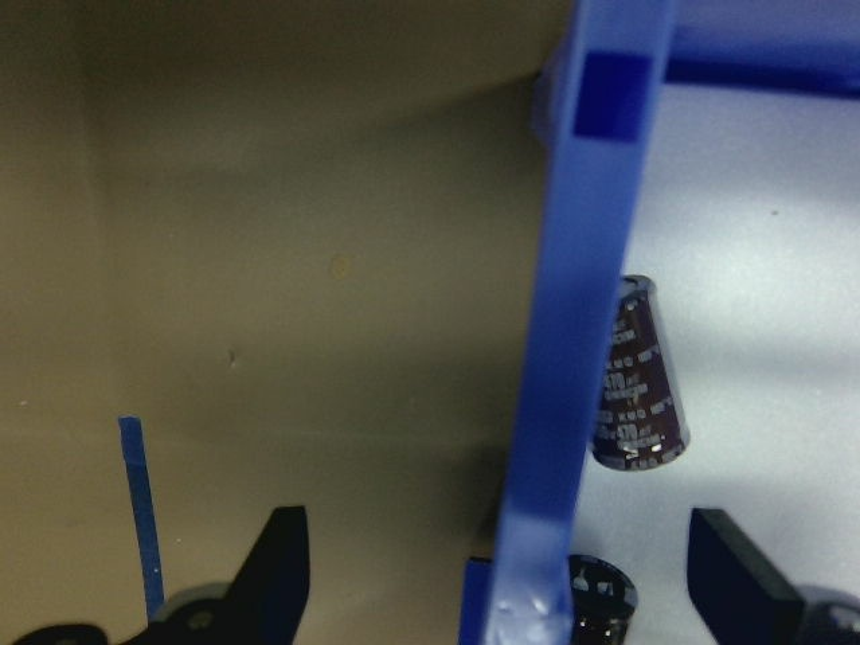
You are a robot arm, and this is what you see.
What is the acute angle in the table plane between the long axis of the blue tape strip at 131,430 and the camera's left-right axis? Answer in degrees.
89
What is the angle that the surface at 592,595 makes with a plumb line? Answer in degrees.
21
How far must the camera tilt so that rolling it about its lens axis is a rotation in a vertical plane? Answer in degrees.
71
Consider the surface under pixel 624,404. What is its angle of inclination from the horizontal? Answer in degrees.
8
